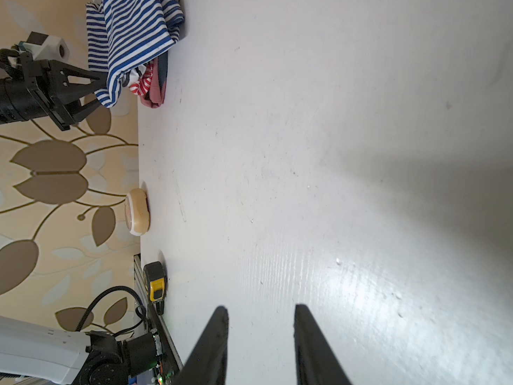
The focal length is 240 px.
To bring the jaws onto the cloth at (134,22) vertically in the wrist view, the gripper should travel 13.4 centimeters up.
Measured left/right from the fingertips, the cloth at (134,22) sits 17.5 centimeters to the left.
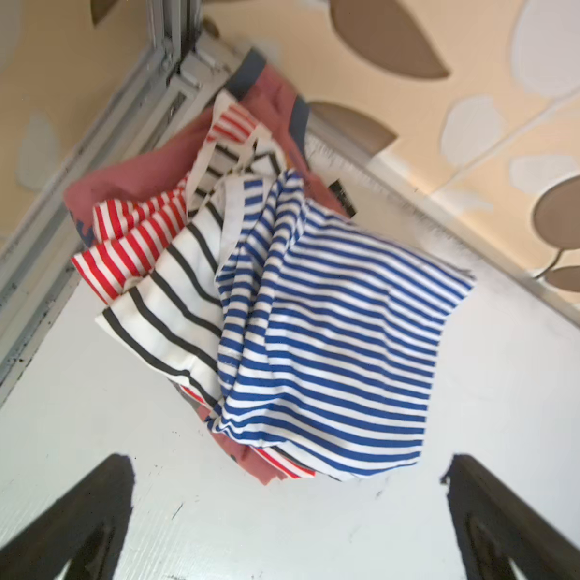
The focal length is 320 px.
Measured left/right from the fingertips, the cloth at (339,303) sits 3.6 centimeters to the right.
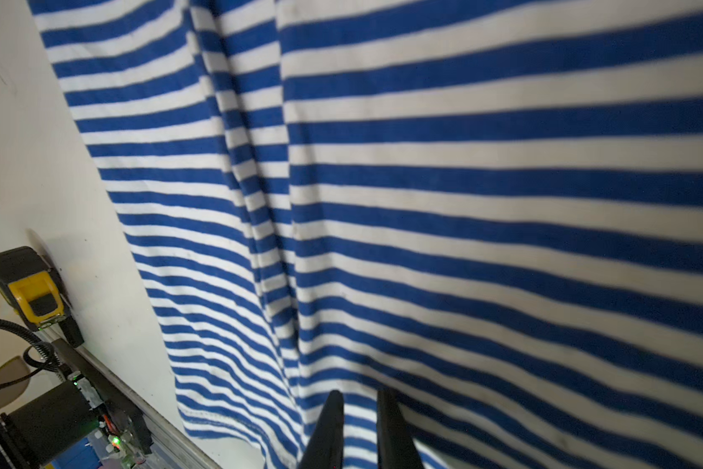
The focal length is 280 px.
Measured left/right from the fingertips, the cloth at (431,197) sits 1.8 centimeters to the right.
